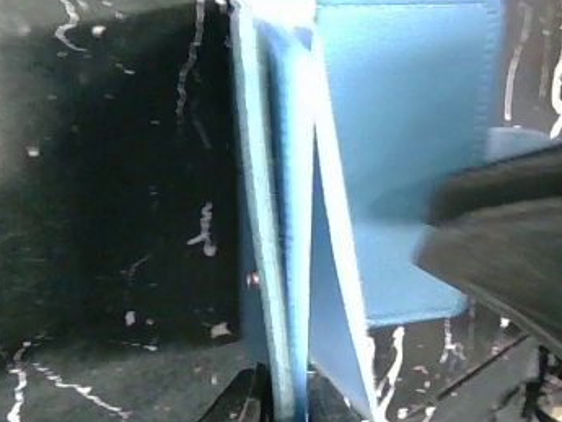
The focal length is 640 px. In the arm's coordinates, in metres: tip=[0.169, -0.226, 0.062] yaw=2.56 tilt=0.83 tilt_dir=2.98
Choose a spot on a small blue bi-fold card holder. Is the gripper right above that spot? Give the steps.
Small blue bi-fold card holder: at (367, 92)
Where the gripper would land: (165, 303)
Error right in the picture ≈ 0.061 m
Error up in the picture ≈ 0.051 m
Picture right, in the arm's axes = (cos(yaw), sin(yaw)) = (cos(2.56), sin(2.56)) = (-0.836, 0.549)
Picture up, in the arm's axes = (-sin(yaw), cos(yaw)) = (-0.549, -0.836)
Move = error right * picture right + error up * picture up = 0.061 * (-0.836, 0.549) + 0.051 * (-0.549, -0.836) = (-0.079, -0.009) m
New position = tip + move = (0.169, -0.226) + (-0.079, -0.009) = (0.090, -0.235) m
Distance to move = sqrt((-0.079)^2 + (-0.009)^2) = 0.080 m
Lined up (within 0.02 m)? 0.080 >= 0.02, so no
